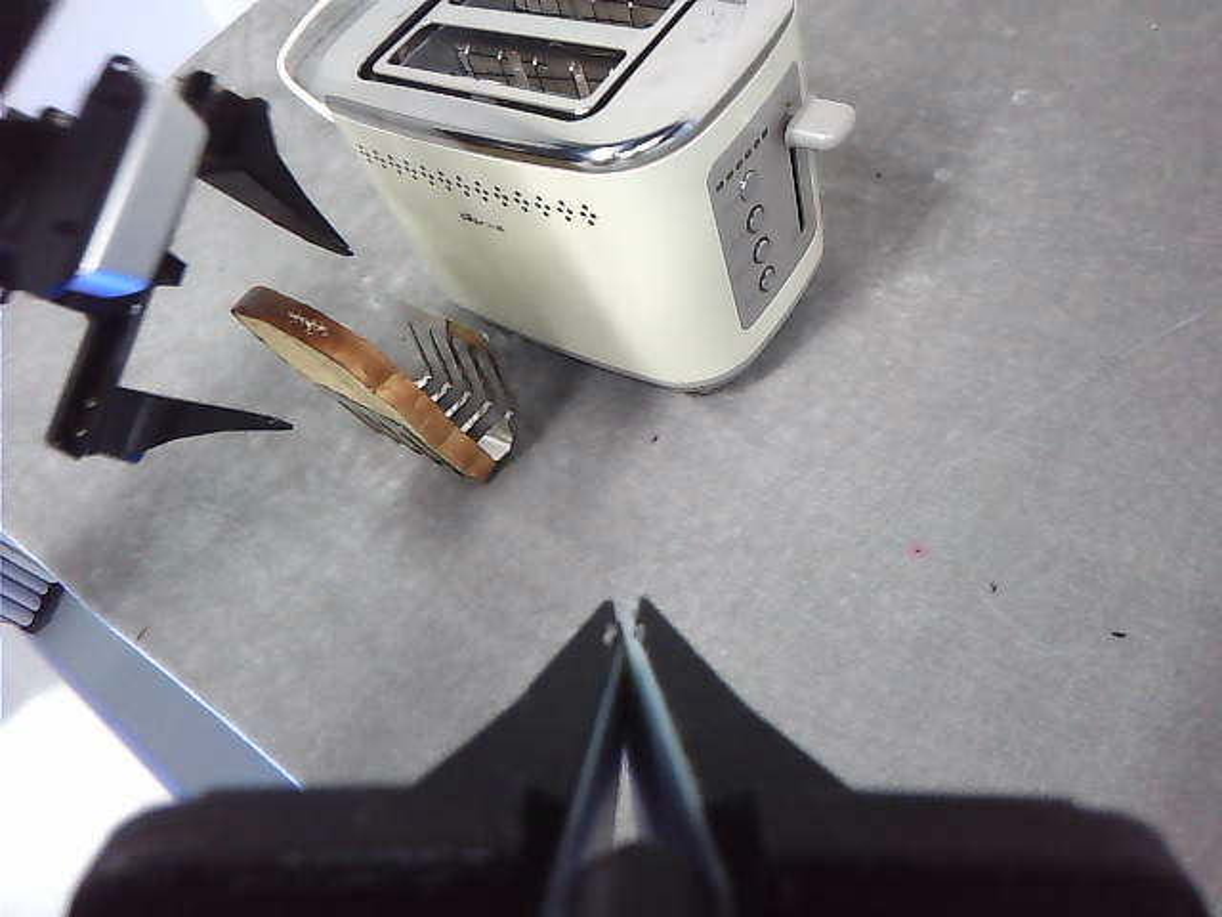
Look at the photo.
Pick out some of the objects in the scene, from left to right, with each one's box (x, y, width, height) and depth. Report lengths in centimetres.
1. bread slice: [233, 287, 267, 194], 40.7 cm
2. cream toaster: [279, 0, 574, 390], 37.1 cm

